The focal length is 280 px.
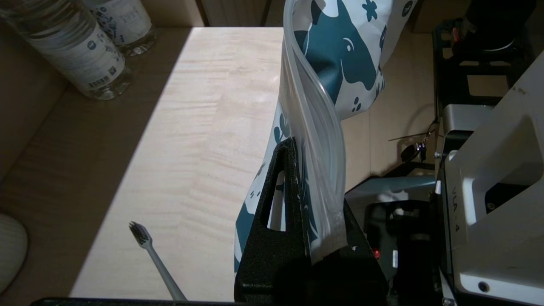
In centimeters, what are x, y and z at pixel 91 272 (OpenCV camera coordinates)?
(-16.8, 10.6, 25.1)

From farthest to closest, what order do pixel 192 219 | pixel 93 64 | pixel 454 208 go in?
pixel 454 208, pixel 93 64, pixel 192 219

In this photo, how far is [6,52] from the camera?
0.30m

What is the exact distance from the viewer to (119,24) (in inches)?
13.82

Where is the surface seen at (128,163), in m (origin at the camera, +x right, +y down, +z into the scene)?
(-0.162, 0.007, 0.305)

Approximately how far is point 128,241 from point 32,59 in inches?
10.21

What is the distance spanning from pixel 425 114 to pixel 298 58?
1.28 m

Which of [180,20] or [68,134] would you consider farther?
[180,20]

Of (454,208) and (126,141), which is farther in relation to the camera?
(454,208)

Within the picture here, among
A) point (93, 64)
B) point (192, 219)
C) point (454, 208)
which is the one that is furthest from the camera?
point (454, 208)

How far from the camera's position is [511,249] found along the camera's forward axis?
24.5 cm

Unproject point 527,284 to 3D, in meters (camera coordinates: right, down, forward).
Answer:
(0.285, 0.144, 0.310)

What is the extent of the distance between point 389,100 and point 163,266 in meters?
1.22

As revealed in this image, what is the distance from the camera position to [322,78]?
10.6 cm

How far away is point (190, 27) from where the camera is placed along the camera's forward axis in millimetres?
412

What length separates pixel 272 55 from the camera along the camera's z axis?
362 millimetres

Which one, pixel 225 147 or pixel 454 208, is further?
pixel 454 208

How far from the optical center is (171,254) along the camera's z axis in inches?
9.86

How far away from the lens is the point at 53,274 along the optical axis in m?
0.25

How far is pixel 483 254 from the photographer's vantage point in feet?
0.95

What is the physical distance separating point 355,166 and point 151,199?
36.89 inches

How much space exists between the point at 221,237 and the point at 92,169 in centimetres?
17.5

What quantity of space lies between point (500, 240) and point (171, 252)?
0.31m
